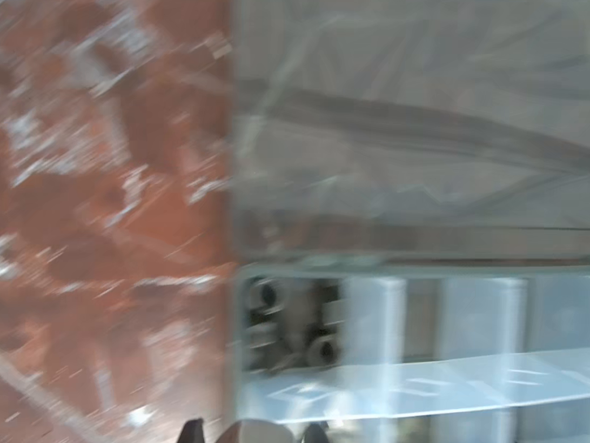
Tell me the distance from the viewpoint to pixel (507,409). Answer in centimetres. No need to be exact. 20cm
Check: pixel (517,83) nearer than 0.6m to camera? yes
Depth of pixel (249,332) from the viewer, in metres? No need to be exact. 0.21m
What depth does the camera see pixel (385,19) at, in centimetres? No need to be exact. 24cm
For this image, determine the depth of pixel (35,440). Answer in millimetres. 183mm
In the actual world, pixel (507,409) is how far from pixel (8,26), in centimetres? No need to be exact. 32cm
